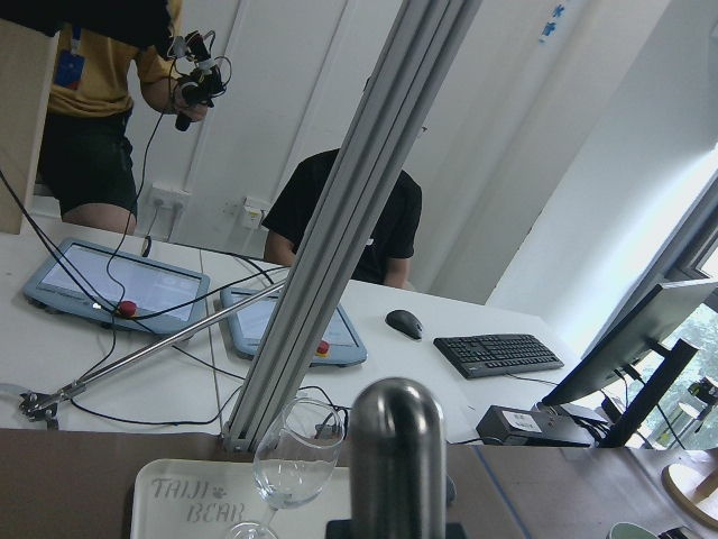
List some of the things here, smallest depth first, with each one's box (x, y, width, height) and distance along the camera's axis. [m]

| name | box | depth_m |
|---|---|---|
| clear wine glass | [228, 398, 116, 141] | 0.485 |
| black computer mouse | [447, 475, 10, 30] | 0.746 |
| black computer monitor | [542, 278, 176, 169] | 0.995 |
| black box | [476, 405, 119, 42] | 1.044 |
| black computer mouse | [385, 310, 38, 30] | 1.354 |
| black keyboard | [433, 335, 130, 43] | 1.377 |

